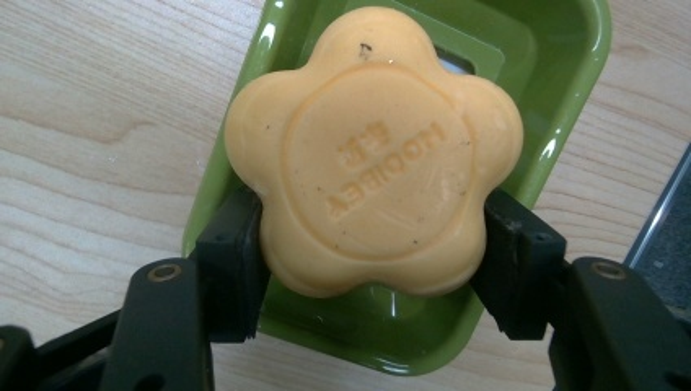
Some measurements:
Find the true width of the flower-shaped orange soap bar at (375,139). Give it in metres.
Approximately 0.062 metres.
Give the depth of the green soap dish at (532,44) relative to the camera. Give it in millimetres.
Approximately 116 millimetres.
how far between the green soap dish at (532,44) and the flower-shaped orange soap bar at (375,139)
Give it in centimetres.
Approximately 8.3 centimetres.
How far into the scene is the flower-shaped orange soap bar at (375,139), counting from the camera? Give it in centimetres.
Approximately 6.9 centimetres.
